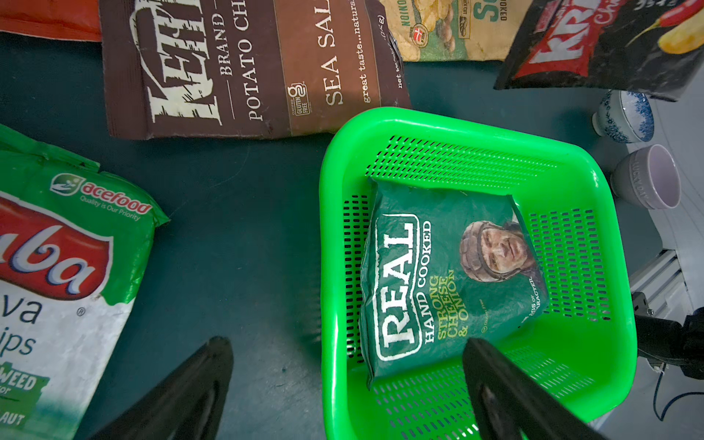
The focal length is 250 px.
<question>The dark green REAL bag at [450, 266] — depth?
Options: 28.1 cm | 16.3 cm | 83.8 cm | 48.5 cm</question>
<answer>28.1 cm</answer>
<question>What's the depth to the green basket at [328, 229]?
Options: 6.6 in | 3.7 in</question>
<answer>6.6 in</answer>
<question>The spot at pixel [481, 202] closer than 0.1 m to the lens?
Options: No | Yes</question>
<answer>No</answer>
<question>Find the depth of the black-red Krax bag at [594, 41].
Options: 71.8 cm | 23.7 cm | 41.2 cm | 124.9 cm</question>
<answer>23.7 cm</answer>
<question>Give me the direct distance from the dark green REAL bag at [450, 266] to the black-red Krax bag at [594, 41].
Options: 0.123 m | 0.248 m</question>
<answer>0.248 m</answer>
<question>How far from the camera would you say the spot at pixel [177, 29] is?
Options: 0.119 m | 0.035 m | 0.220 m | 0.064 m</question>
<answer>0.220 m</answer>
